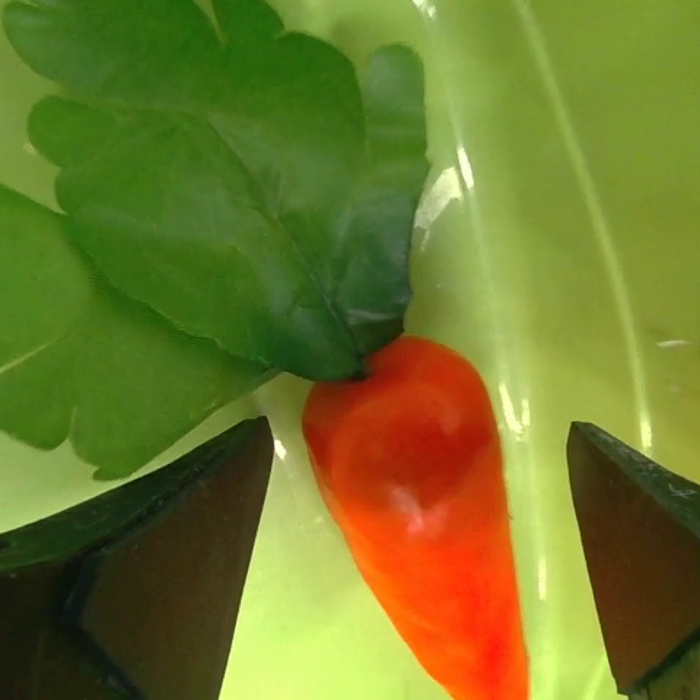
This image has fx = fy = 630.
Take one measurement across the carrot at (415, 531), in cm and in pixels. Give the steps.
True size ≈ 4.1 cm
Endpoints: (351, 549), (507, 506)
Size in pixels = √((507 − 351)² + (549 − 506)²) = 162 px
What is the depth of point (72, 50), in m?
0.105
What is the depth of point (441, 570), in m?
0.152
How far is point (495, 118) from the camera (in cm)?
14.6
